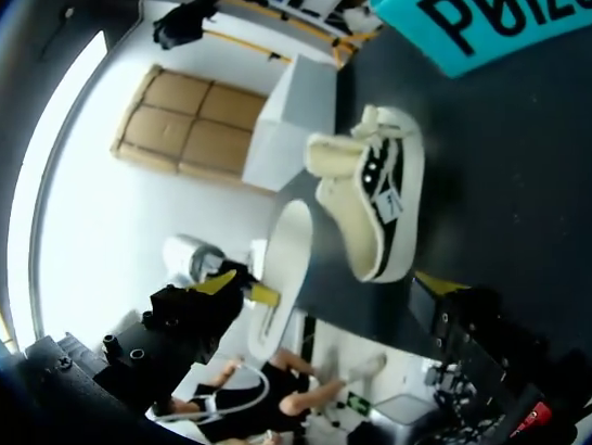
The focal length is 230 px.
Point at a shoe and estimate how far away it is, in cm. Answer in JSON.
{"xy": [371, 172], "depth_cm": 25.6}
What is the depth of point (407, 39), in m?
0.376
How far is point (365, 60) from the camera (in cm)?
51.0
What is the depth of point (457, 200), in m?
0.235
